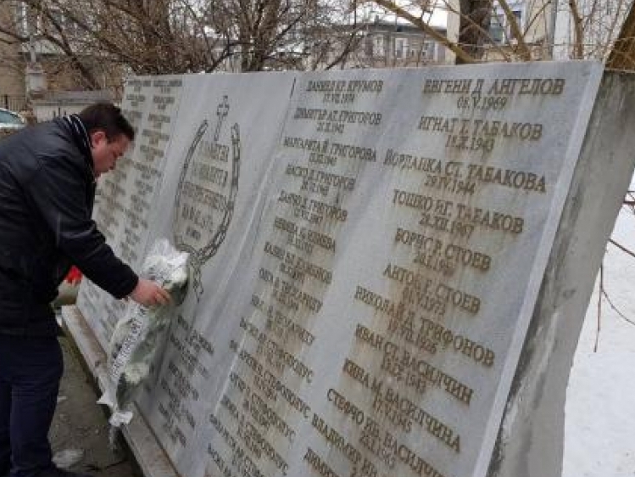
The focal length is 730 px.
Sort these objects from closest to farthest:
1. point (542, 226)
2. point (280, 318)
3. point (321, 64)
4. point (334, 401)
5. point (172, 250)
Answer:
point (542, 226), point (334, 401), point (280, 318), point (172, 250), point (321, 64)

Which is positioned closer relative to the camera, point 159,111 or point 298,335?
point 298,335

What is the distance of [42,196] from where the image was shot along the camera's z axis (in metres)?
3.08

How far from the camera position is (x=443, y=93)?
88.1 inches

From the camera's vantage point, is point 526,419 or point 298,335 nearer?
point 526,419

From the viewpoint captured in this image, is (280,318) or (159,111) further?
(159,111)

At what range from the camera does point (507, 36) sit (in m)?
3.70

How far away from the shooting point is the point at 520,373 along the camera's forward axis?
181 centimetres

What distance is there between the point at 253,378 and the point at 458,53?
1.85m

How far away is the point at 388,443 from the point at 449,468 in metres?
0.25

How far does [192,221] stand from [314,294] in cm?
140

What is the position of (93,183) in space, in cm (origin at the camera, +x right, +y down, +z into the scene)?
(-103, -25, 339)

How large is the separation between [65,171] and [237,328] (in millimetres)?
998

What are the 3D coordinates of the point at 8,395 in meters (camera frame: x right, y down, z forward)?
(-1.54, 0.78, 3.66)

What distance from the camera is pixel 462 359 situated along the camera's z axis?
1.91 meters

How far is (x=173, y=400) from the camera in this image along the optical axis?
344 cm

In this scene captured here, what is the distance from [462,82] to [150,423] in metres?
2.37

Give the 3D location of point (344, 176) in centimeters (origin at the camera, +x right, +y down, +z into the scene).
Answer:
(10, -22, 260)

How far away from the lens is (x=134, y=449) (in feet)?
11.6

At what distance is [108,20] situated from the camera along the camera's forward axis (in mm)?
7339

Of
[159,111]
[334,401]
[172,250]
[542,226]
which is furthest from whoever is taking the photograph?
[159,111]

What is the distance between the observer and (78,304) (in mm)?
5560

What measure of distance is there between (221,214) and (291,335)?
1016mm
